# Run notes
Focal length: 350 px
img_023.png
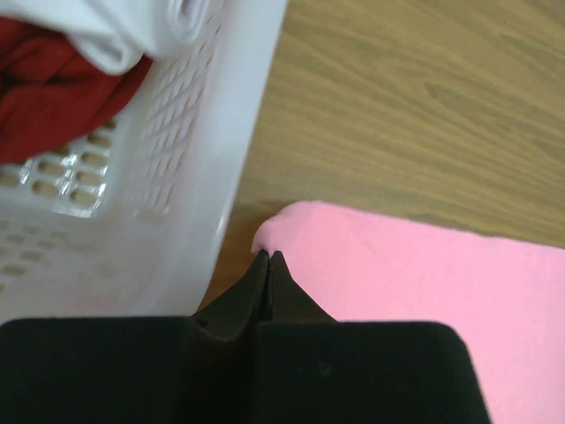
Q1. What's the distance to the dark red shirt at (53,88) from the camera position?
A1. About 147 millimeters

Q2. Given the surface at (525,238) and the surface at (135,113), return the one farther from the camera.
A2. The surface at (525,238)

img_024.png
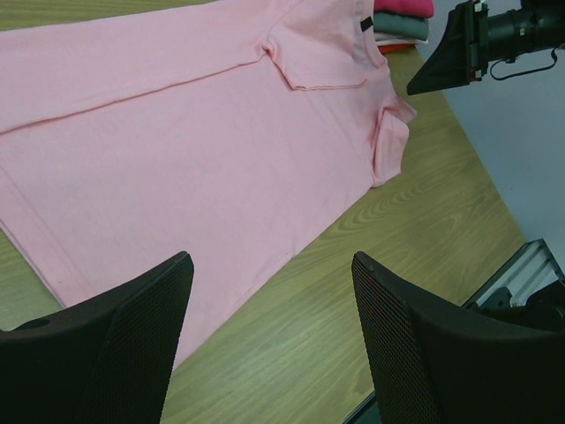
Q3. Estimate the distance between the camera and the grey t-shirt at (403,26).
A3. About 632 millimeters

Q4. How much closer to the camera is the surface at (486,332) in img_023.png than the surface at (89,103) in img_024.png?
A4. 89 millimeters

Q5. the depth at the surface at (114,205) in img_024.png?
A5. About 323 millimeters

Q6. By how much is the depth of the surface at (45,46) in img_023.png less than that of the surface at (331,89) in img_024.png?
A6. 409 millimeters

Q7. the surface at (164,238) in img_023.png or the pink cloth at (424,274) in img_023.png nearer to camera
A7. The surface at (164,238) in img_023.png

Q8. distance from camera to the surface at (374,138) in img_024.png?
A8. About 549 millimeters

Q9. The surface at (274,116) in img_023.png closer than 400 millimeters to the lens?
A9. Yes

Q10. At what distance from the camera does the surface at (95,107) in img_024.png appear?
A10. About 347 millimeters

